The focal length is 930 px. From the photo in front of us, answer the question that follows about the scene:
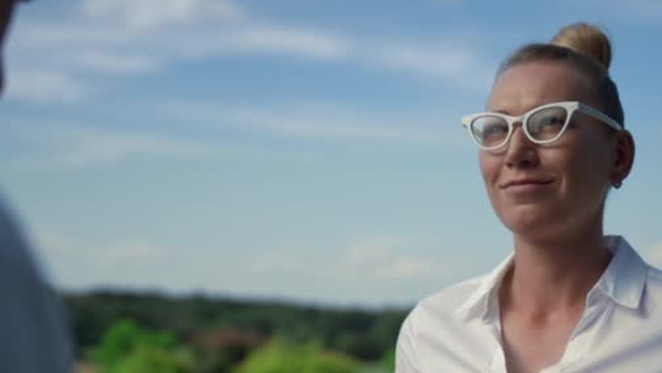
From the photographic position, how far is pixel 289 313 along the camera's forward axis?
8.28 m

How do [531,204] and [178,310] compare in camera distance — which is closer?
[531,204]

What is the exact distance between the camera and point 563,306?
76.6 inches

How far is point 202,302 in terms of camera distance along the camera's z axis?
27.7 ft

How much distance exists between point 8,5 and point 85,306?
313 inches

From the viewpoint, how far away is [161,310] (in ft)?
27.7

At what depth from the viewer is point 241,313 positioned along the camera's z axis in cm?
833

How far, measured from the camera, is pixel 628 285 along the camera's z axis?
1907mm

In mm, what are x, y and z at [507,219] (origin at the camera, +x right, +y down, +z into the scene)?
(363, 69, 1895)

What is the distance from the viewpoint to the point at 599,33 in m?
2.14

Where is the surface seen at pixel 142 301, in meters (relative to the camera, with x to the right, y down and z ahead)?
(-1.70, 1.04, 8.42)

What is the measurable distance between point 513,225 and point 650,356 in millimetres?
373

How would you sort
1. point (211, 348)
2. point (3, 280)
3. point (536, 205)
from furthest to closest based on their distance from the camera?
1. point (211, 348)
2. point (536, 205)
3. point (3, 280)

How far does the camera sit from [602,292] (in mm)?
1900

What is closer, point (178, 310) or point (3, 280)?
point (3, 280)

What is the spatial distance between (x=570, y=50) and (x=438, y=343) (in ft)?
2.31

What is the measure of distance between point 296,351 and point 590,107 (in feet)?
19.0

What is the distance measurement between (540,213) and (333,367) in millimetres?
5596

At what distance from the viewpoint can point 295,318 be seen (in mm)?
8210

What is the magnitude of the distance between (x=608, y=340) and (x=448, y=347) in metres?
0.35

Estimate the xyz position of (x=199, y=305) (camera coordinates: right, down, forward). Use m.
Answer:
(-1.19, 1.07, 8.43)

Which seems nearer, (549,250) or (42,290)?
(42,290)

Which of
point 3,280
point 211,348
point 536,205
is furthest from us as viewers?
point 211,348
